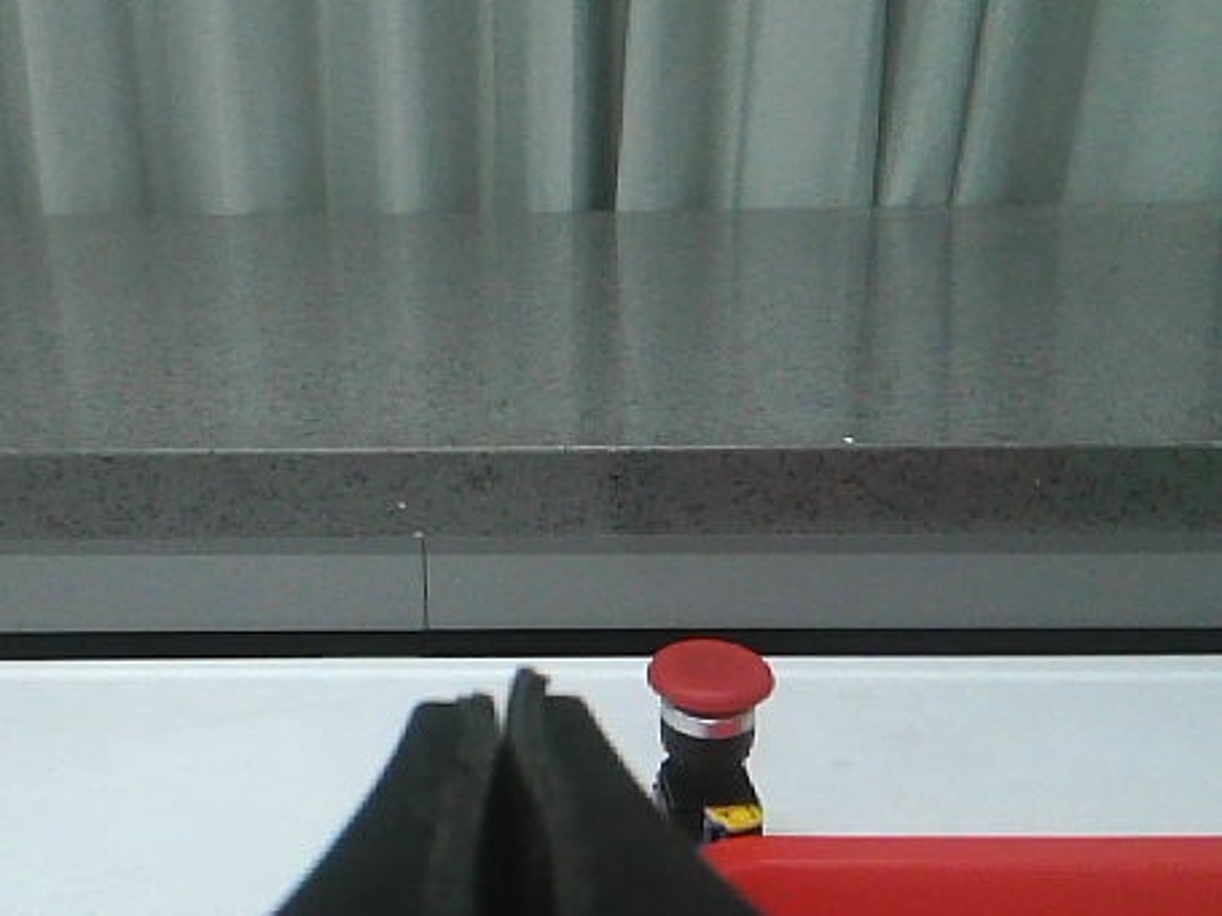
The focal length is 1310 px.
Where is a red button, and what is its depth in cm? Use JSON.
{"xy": [705, 675], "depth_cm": 40.2}
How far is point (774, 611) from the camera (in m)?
0.577
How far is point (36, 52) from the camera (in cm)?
107.2
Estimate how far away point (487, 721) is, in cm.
11.7
